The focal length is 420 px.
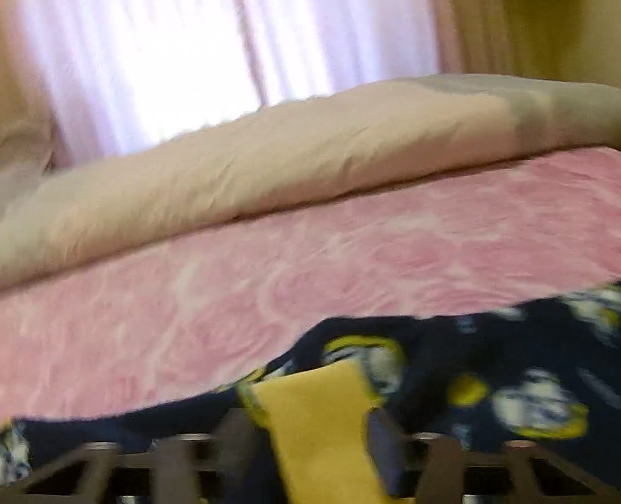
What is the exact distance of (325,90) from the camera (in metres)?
1.79

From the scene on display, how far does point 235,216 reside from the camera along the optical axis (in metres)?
0.68

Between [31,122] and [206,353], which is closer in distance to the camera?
[206,353]

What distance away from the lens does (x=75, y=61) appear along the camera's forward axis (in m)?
1.57

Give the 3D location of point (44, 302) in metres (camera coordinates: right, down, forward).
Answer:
(-0.451, 0.072, 0.610)

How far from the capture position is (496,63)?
5.592 feet

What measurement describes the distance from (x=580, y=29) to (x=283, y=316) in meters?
2.04

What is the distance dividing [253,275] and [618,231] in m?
0.47

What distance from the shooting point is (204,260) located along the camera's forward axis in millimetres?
589

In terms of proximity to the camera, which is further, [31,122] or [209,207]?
[31,122]

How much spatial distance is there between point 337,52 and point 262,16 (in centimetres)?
36.6

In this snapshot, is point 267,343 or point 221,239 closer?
point 267,343

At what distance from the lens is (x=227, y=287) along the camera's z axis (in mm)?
501

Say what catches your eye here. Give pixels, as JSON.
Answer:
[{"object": "garment", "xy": [330, 451]}]

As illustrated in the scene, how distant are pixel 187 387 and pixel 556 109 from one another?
2.493 feet

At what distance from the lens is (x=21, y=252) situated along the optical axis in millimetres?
685

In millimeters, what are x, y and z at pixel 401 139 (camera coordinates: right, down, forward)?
(149, -189, 668)

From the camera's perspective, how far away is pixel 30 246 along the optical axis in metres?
0.69
